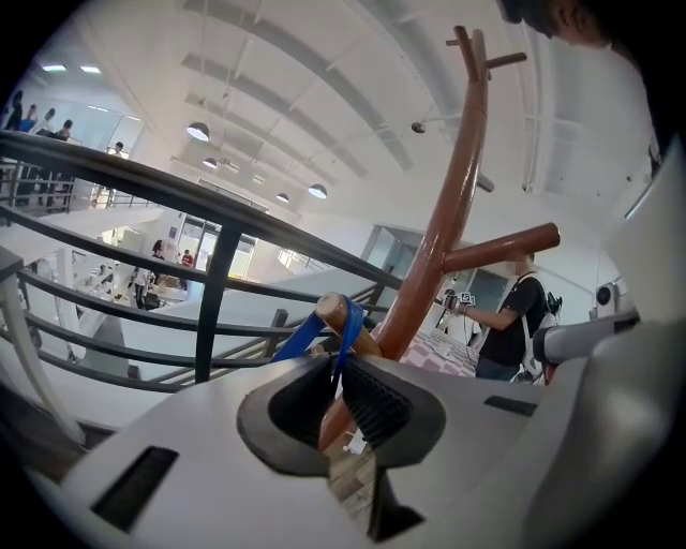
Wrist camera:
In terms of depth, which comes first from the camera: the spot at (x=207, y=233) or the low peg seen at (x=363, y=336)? the low peg seen at (x=363, y=336)
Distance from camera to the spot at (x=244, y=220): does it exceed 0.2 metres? yes
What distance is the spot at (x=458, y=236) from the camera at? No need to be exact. 0.1 metres
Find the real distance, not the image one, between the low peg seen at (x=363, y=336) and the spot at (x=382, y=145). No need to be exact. 4.1 metres
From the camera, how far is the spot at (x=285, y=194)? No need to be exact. 5.5 metres
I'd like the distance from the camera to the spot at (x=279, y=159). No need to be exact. 4.3 metres
